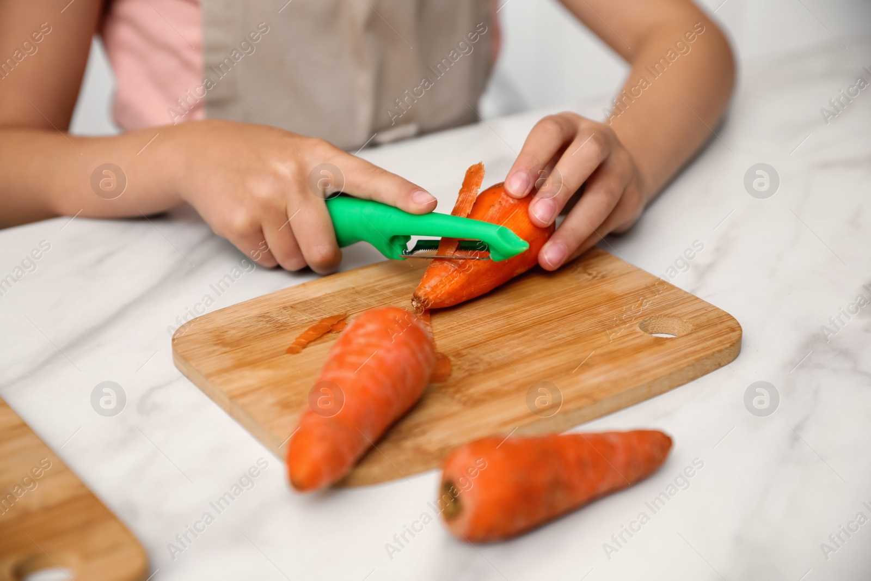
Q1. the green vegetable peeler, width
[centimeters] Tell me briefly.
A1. That'd be about 3 centimeters.

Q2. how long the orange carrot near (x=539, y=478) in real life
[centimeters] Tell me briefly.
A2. My estimate is 12 centimeters.

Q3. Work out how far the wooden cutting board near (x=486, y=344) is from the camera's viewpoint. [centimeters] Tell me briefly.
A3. The wooden cutting board near (x=486, y=344) sits about 67 centimeters away.

